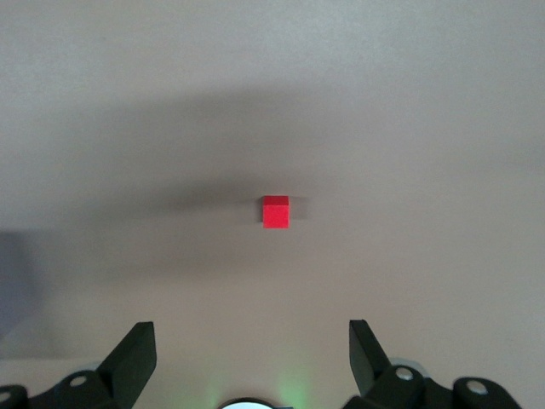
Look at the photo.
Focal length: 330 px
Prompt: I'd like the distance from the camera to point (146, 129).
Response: roughly 43.5 cm

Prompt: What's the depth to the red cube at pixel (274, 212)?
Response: roughly 44.6 cm

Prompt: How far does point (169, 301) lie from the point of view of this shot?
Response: roughly 54.7 cm

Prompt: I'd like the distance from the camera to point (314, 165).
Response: roughly 45.4 cm

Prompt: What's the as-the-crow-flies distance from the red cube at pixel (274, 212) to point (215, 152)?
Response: roughly 11.4 cm

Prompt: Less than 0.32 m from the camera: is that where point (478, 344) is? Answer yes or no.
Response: no

